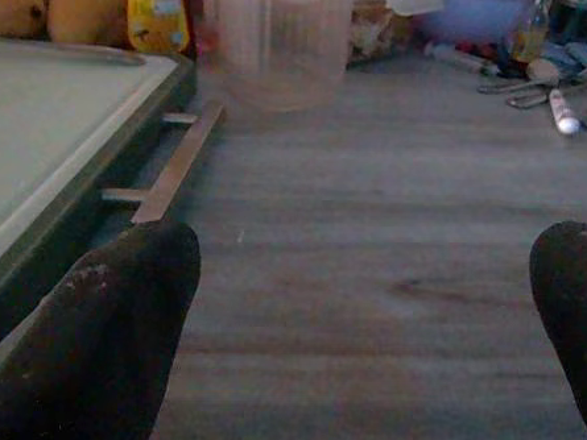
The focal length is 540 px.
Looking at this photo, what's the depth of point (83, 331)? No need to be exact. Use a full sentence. Point (83, 331) lies at roughly 7 cm from the camera.
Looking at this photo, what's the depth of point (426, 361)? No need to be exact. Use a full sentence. Point (426, 361) lies at roughly 18 cm from the camera.
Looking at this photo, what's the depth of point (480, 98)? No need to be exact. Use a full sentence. Point (480, 98) lies at roughly 42 cm from the camera.
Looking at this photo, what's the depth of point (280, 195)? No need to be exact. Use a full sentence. Point (280, 195) lies at roughly 27 cm from the camera.
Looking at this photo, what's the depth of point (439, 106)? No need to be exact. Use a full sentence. Point (439, 106) lies at roughly 40 cm from the camera.
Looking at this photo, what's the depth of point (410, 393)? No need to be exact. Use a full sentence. Point (410, 393) lies at roughly 17 cm from the camera.
